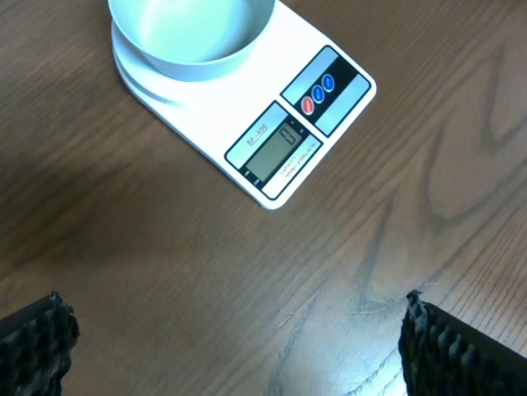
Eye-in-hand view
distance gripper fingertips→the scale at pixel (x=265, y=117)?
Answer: About 23.4cm from the scale at pixel (x=265, y=117).
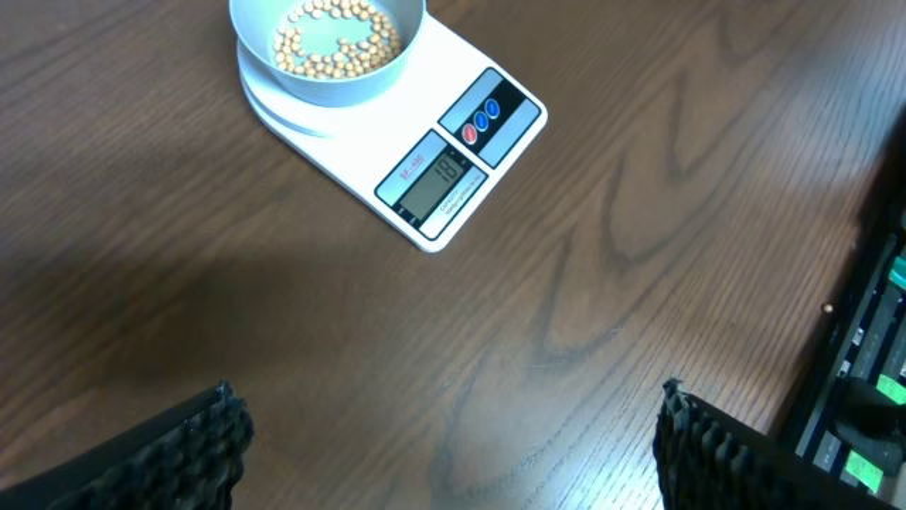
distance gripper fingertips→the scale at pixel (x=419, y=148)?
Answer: About 26.5cm from the scale at pixel (x=419, y=148).
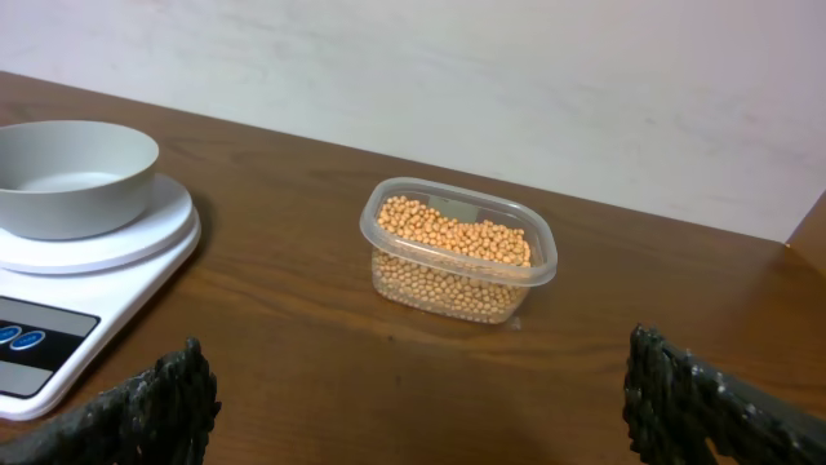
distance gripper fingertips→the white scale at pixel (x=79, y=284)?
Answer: About 29.7cm from the white scale at pixel (x=79, y=284).
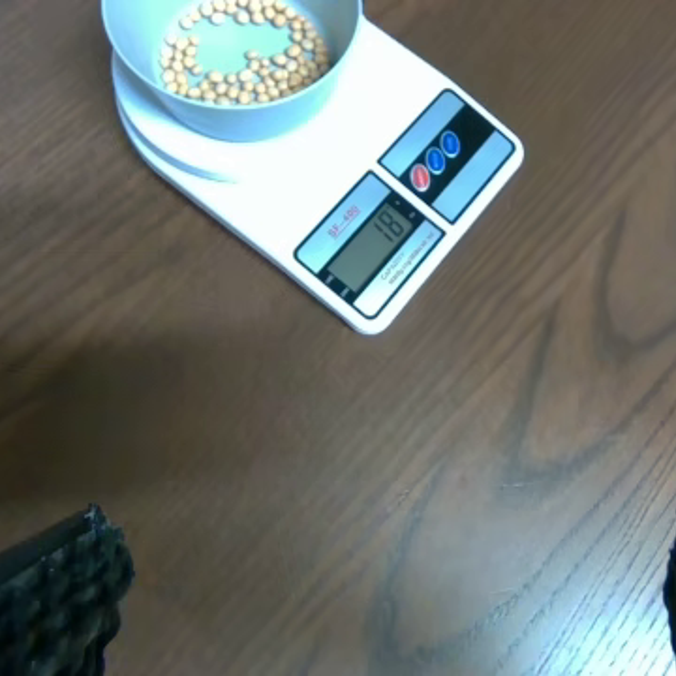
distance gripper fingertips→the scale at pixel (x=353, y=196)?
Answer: About 26.5cm from the scale at pixel (x=353, y=196).
